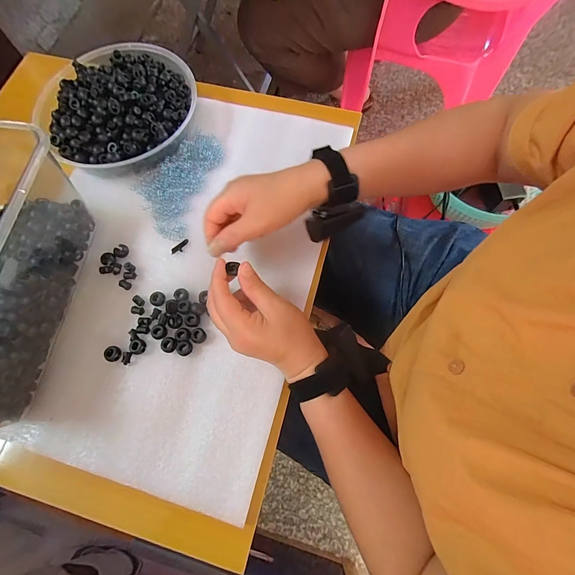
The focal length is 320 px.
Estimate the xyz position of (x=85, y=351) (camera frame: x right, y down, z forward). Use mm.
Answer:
(-239, 76, 384)

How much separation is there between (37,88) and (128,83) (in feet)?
0.77

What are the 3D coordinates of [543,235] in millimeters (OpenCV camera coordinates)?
(197, -40, 250)

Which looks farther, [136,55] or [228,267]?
[136,55]

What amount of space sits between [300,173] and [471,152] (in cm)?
18.5

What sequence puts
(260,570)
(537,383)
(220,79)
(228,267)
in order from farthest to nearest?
(220,79)
(260,570)
(228,267)
(537,383)

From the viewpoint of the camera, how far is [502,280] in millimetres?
251

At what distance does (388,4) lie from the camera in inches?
25.28

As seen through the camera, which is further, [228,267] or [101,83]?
[101,83]

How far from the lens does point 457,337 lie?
26.9cm

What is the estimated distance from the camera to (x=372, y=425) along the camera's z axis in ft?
1.12

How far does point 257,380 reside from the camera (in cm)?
37.1

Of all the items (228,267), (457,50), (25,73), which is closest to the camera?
(228,267)

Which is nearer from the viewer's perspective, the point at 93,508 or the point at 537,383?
the point at 537,383

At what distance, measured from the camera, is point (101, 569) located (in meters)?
0.45

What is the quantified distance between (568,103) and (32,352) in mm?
560

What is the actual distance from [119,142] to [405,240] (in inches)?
16.31

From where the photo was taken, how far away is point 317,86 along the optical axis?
89.0 cm

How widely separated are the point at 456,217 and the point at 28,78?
78.0 centimetres

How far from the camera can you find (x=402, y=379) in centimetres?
35.2

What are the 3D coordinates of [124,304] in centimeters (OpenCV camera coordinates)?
(-19.9, 2.1, 39.6)

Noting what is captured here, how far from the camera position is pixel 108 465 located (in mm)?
342

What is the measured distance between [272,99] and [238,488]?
1.722 ft
